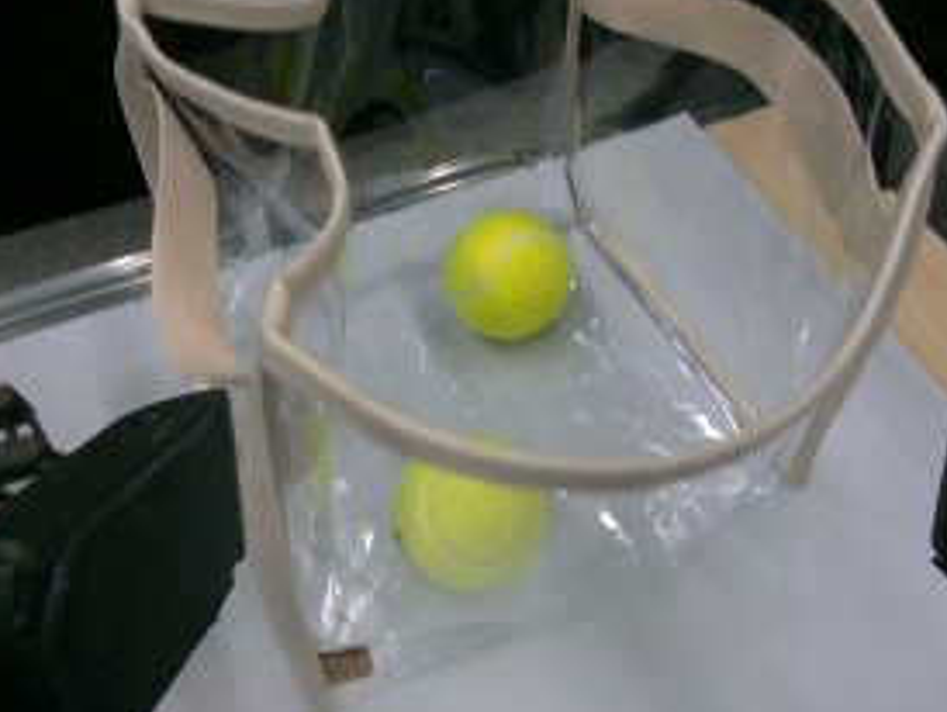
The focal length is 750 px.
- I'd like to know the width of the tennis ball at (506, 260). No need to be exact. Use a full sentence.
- The span of the tennis ball at (506, 260) from edge to edge is 64 millimeters.
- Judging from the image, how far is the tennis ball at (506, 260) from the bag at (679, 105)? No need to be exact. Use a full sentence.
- From the tennis ball at (506, 260) to the bag at (679, 105) it is 227 millimeters.
